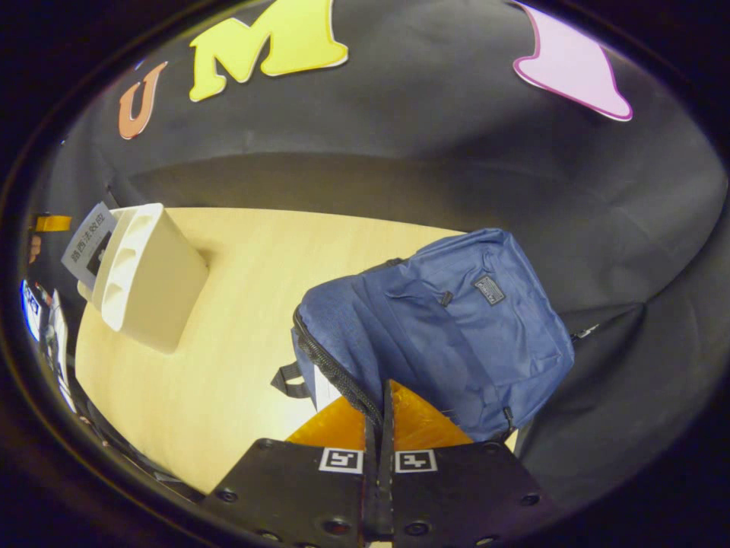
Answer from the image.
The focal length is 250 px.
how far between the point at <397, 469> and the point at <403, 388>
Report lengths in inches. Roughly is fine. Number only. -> 3
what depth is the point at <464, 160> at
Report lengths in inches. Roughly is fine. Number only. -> 13
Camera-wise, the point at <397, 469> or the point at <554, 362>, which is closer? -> point at <397, 469>
